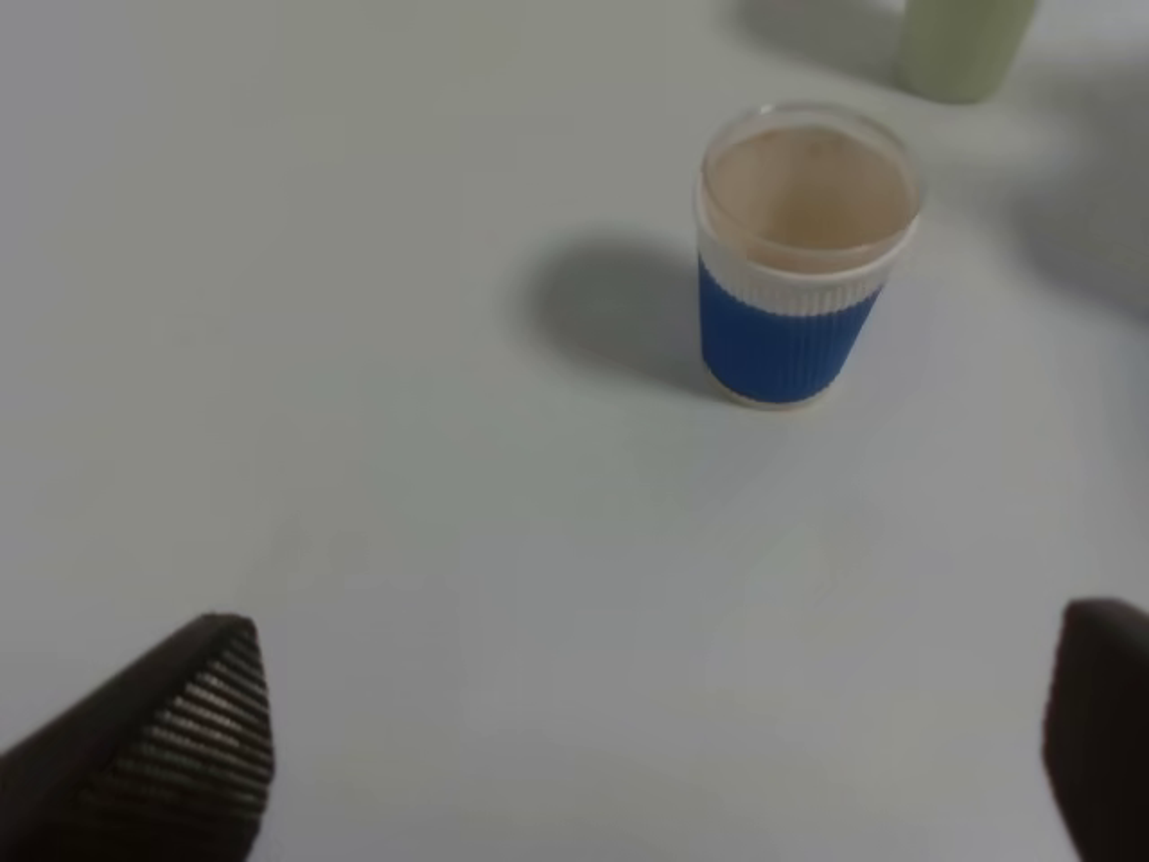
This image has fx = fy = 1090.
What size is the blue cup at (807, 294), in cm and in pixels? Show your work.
Physical size ≈ 7.1 cm
Edges: (807, 105), (807, 401)
Size in the image = 401 - 105 = 296 px
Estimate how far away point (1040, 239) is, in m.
0.296
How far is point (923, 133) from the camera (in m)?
0.318
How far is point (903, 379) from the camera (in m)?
0.271
